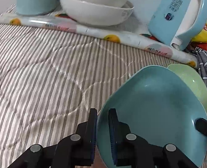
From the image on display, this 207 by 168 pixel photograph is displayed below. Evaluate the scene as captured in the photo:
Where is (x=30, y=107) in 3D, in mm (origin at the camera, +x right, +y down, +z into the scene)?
(-108, 35, 168)

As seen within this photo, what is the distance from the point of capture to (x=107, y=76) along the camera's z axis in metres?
0.233

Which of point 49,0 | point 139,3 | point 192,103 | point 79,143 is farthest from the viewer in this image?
point 139,3

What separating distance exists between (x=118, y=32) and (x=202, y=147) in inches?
11.18

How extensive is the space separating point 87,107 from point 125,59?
0.451 feet

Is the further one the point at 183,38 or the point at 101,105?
the point at 183,38

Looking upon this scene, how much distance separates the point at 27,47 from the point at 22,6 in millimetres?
154

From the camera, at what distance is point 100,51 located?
10.43 inches

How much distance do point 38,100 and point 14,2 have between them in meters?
0.451

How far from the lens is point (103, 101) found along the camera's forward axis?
0.667 feet

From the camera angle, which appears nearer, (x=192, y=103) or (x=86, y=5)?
(x=192, y=103)

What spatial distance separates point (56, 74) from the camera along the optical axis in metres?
0.209

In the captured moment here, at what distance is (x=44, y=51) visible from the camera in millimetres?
231

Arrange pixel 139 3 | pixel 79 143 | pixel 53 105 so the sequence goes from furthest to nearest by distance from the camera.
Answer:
pixel 139 3
pixel 53 105
pixel 79 143

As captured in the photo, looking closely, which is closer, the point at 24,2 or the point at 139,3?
the point at 24,2

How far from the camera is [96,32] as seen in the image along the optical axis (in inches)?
10.64

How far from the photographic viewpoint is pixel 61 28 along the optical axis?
25.9cm

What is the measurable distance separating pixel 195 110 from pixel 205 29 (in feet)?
1.314

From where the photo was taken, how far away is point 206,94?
247mm

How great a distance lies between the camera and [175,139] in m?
0.141

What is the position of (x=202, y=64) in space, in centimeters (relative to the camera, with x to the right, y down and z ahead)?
(28.6, -5.3, 28.8)

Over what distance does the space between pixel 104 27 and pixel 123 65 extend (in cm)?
10.5

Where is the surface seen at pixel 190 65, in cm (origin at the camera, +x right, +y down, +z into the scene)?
(26.2, -5.2, 32.1)
